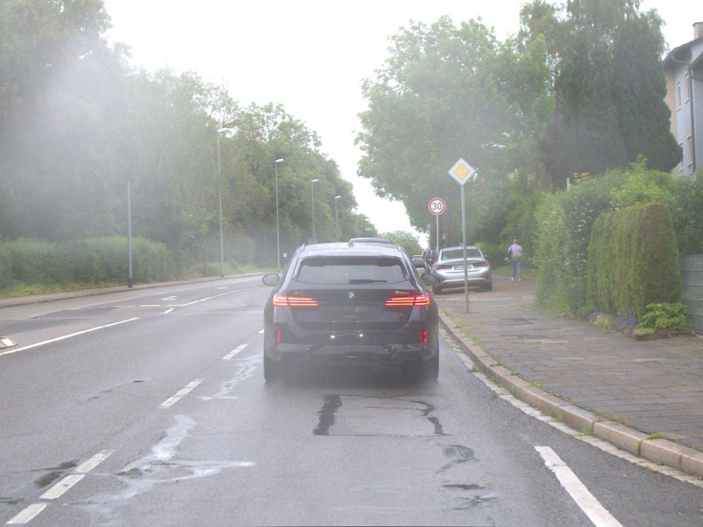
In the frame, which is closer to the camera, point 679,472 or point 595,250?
point 679,472

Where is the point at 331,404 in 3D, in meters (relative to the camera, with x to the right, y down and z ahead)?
(-0.20, 1.39, 15.03)

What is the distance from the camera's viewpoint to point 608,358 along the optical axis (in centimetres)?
1804

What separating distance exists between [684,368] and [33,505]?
9.04 meters

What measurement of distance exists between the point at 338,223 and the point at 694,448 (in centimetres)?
557

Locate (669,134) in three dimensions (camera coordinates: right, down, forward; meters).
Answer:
(11.50, -4.64, 54.28)

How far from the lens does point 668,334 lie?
66.8 feet

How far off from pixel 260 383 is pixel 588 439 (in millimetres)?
4313

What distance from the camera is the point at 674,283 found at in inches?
821

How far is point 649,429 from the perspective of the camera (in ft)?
38.0

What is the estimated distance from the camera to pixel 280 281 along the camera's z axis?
15.1 m

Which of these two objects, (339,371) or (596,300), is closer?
(339,371)

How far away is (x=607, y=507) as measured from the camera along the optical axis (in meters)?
8.60

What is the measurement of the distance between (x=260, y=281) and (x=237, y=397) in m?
1.17

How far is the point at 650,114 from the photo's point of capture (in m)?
54.4

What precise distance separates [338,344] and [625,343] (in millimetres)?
6401

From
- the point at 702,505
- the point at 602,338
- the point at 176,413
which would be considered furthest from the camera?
the point at 602,338

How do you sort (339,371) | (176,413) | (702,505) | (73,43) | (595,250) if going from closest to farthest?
(702,505), (176,413), (339,371), (595,250), (73,43)

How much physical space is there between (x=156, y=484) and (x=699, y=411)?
16.2ft

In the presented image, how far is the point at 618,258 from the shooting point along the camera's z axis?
2385 centimetres

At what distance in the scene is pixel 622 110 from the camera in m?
54.2

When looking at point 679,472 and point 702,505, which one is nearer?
point 702,505

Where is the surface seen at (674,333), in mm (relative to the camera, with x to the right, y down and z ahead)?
(4370, 951, 20341)
